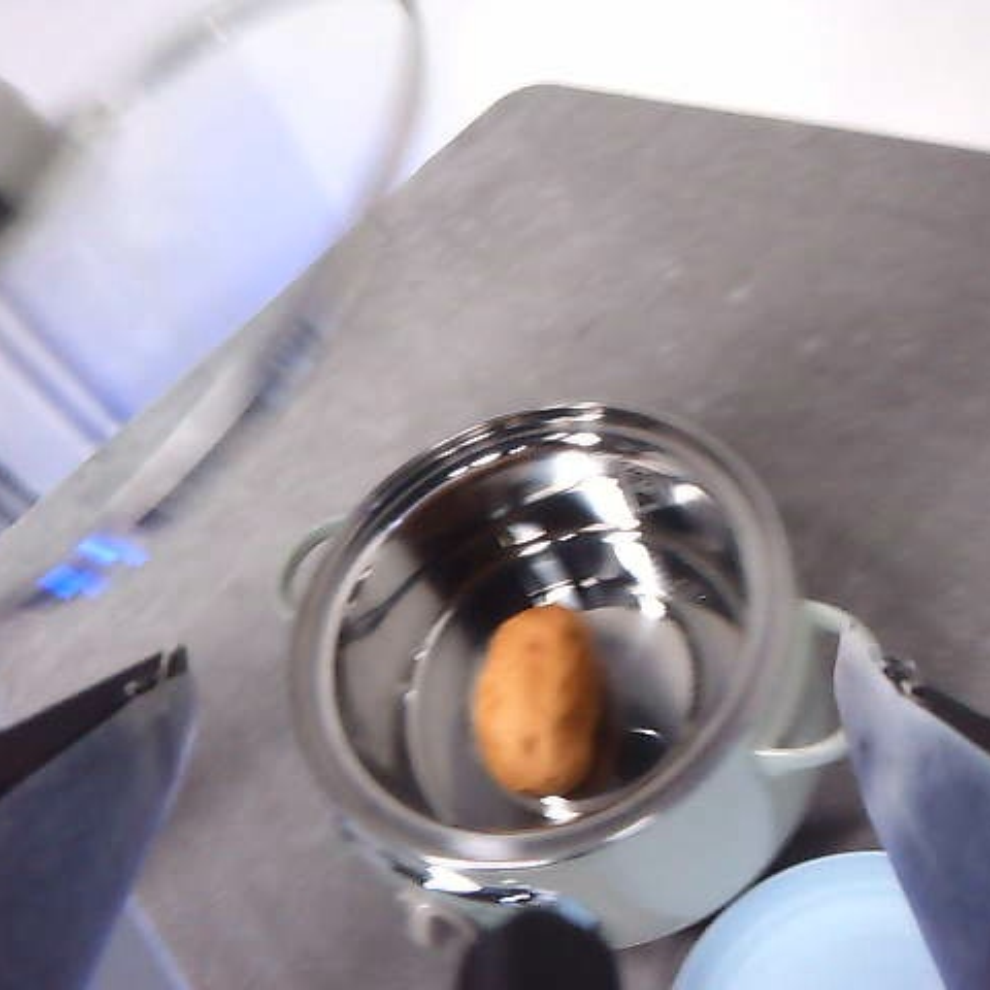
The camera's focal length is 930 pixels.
(1) what sideways move puts the gripper in line with the potato at (537,706)? Measure in centimetres. Digits only. Use signs: + is right.
Solution: 0.7
(2) How far past the fingertips, in the pointing direction, is the potato at (537,706)? Measure in centimetres. Digits only.
Solution: 24.5
